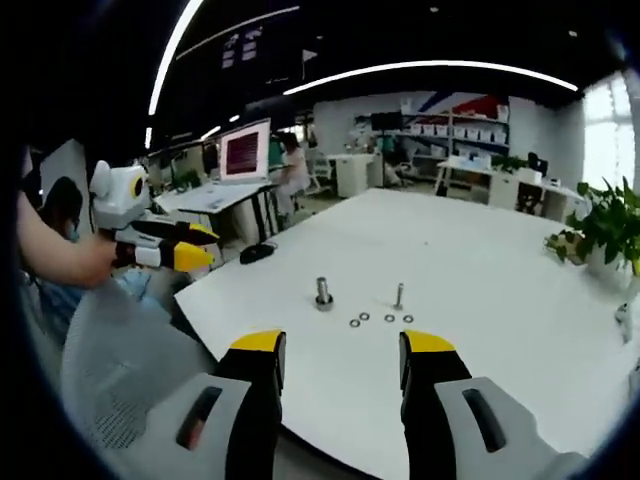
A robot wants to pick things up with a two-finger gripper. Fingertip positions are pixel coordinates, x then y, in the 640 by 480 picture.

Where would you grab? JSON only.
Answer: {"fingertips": [[309, 295], [337, 289]]}

